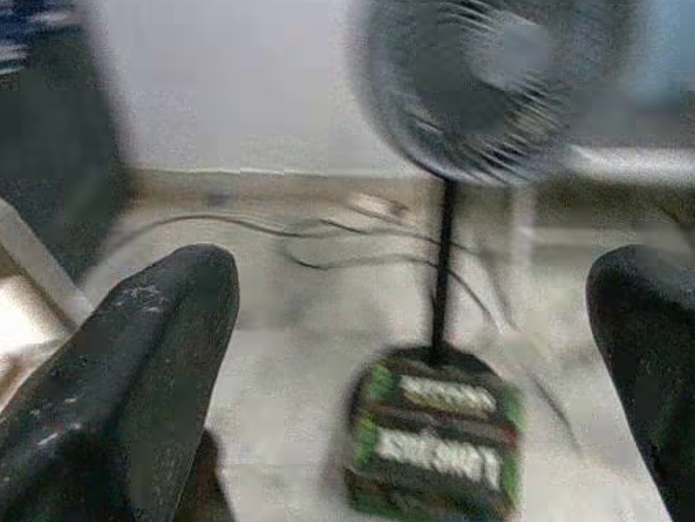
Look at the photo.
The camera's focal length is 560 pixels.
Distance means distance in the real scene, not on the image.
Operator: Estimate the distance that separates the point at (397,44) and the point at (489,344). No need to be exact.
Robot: 27 in
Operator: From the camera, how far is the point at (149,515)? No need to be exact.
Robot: 3 in
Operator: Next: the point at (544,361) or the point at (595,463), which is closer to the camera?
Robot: The point at (595,463)
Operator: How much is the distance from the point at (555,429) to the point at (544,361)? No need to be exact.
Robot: 5 in
